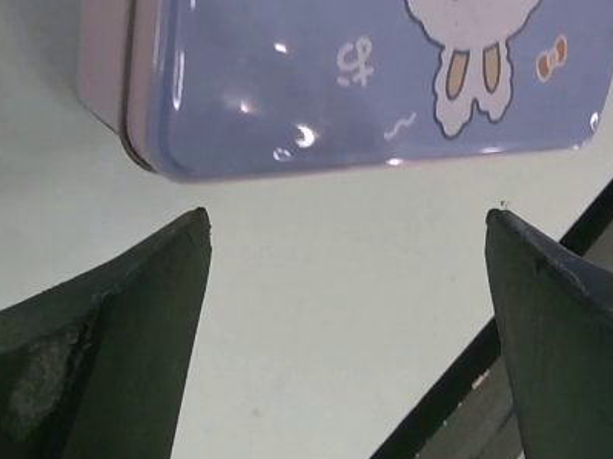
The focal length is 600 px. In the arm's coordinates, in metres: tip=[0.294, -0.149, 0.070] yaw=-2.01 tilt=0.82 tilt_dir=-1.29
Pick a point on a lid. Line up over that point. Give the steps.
Lid: at (369, 9)
Where the gripper would land: (222, 149)
Offset right in the picture ≈ 0.020 m
Offset up in the picture ≈ 0.048 m
Picture right, in the arm's axes = (cos(yaw), sin(yaw)) = (cos(-2.01), sin(-2.01)) = (-0.425, -0.905)
Picture up, in the arm's axes = (-sin(yaw), cos(yaw)) = (0.905, -0.425)
Move = offset right × picture right + offset up × picture up = 0.020 × (-0.425, -0.905) + 0.048 × (0.905, -0.425) = (0.035, -0.039) m
New position = tip + move = (0.294, -0.149) + (0.035, -0.039) = (0.329, -0.188) m
Distance to move = √(0.035² + (-0.039)²) = 0.052 m
Lined up already (within 0.02 m)? 0.052 ≥ 0.02, so no
